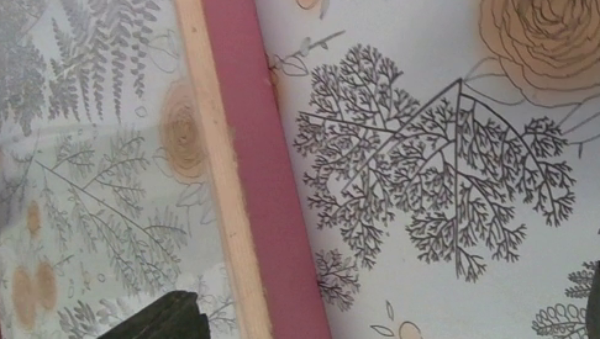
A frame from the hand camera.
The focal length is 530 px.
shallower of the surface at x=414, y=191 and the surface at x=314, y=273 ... The surface at x=414, y=191
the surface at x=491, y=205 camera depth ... 11.8 centimetres
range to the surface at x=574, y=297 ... 10.6 centimetres
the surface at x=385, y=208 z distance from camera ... 14.2 centimetres
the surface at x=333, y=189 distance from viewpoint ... 15.5 centimetres
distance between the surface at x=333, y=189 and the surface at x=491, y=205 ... 5.0 centimetres
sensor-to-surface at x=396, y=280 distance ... 14.1 centimetres
